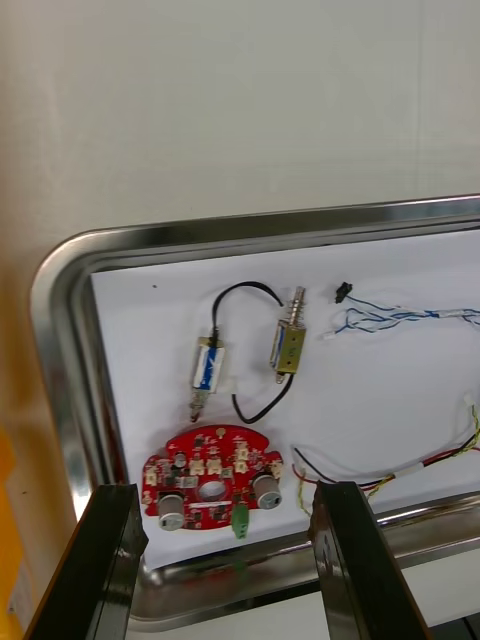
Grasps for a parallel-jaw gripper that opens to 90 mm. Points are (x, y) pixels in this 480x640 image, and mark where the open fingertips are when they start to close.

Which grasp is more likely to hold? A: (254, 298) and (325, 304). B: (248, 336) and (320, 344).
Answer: B

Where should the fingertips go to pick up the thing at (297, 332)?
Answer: [[257, 338], [312, 341]]

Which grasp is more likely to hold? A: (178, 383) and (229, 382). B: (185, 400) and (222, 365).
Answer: A

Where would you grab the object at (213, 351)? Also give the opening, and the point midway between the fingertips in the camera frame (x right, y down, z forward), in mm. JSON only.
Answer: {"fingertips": [[174, 368], [232, 377]], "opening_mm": 37, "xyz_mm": [-16, 38, 240]}

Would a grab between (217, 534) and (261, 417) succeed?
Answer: Yes

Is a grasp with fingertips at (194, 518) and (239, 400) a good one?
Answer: Yes

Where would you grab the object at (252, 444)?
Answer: [[192, 518], [235, 405]]

